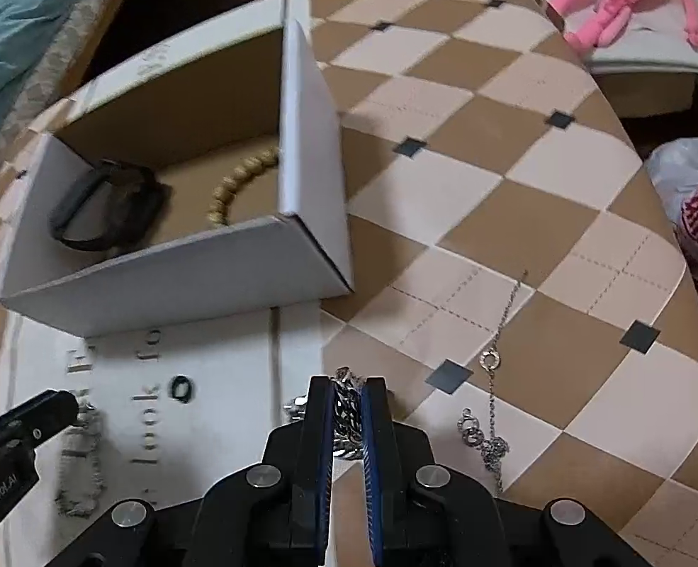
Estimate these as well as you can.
which is nearer, the spot at pixel [407, 537] or the open white cardboard box at pixel [180, 286]

spot at pixel [407, 537]

Please estimate how far the checkered tabletop at pixel [492, 194] lies from the open white cardboard box at pixel [180, 286]. Use metres. Roughly is fine. Just the number.

0.15

Is the spot at pixel [51, 42] nearer to the camera than the checkered tabletop at pixel [492, 194], or the other way round?

checkered tabletop at pixel [492, 194]

What's the difference between how far the spot at pixel [326, 335] is and how far the spot at pixel [290, 195] is from the camera (metres)? Roughly is fine. Just the number.

0.06

